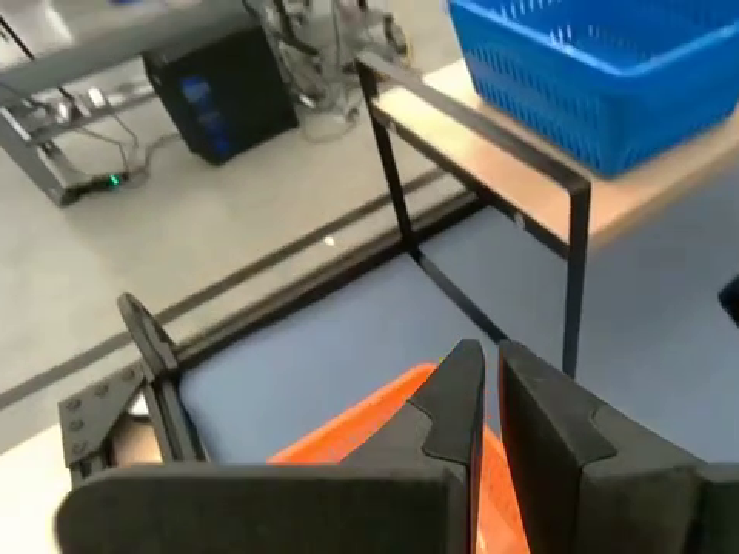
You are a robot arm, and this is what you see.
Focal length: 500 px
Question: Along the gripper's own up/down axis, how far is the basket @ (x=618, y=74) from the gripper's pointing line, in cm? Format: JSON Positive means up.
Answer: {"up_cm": 6.6}

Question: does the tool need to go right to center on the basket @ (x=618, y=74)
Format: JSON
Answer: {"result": true}

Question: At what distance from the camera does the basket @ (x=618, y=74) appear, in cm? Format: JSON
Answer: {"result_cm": 20.6}

